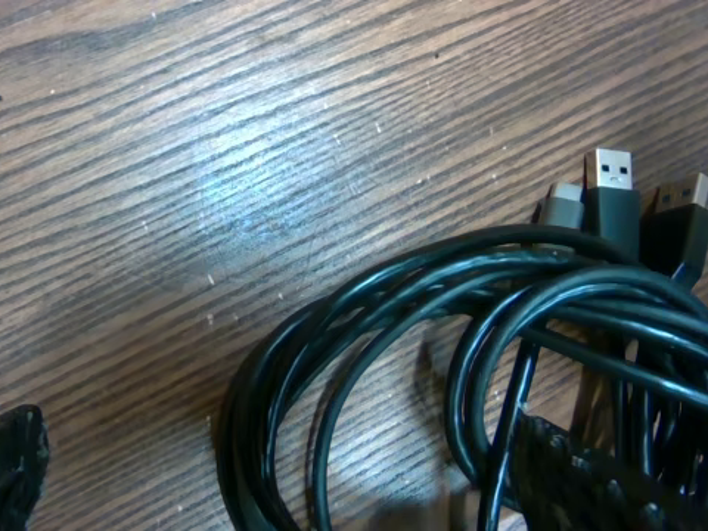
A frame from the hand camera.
the black USB plug @ (679, 223) left-right offset from the jaws = 11.4 centimetres to the right
fingers to the black USB plug @ (679, 223) forward along the gripper's pointing direction = 5.7 centimetres
the black USB plug @ (679, 223) vert. offset from the gripper axis, wrist cam = 2.3 centimetres up
